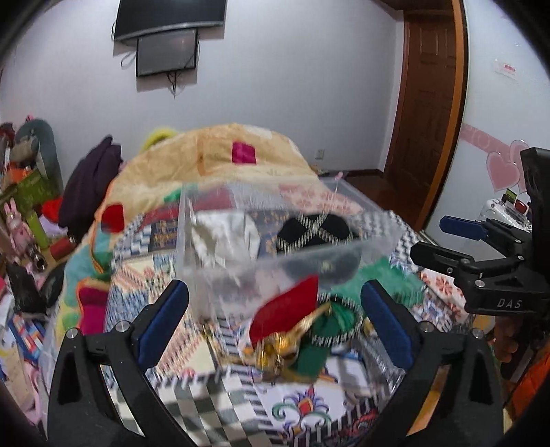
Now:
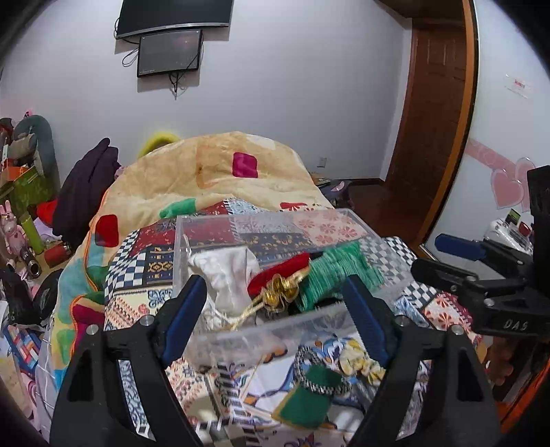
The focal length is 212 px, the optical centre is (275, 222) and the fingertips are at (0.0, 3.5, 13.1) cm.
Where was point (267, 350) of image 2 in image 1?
[265, 300]
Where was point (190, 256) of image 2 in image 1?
[193, 218]
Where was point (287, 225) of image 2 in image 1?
[284, 203]
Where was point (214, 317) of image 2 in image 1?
[213, 267]
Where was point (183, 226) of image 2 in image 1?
[187, 195]
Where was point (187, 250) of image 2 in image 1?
[190, 215]
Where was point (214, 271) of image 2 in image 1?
[214, 224]
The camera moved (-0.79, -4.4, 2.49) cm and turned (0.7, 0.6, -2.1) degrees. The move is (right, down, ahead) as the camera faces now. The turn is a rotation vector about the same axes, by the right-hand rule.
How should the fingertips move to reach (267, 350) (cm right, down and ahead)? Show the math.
Match in image 1: (265, 300)
Lens distortion: too large to triangulate
Estimated depth ≈ 18.2 cm
Right of the camera ≈ -0.8 cm
Down from the camera ≈ 12.8 cm
From the fingertips = (right, down, depth) - fingertips = (-0.8, 12.8, 18.2) - (0.0, 3.5, 13.1) = (-0.8, 9.3, 5.1) cm
If I closed now, would that point be between the fingertips? no
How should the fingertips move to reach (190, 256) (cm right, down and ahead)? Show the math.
Match in image 1: (193, 218)
Lens distortion: too large to triangulate
Estimated depth ≈ 22.3 cm
Right of the camera ≈ -9.6 cm
Down from the camera ≈ 3.9 cm
From the fingertips = (right, down, depth) - fingertips = (-9.6, 3.9, 22.3) - (0.0, 3.5, 13.1) = (-9.6, 0.4, 9.2) cm
If I closed now, would that point be between the fingertips? no
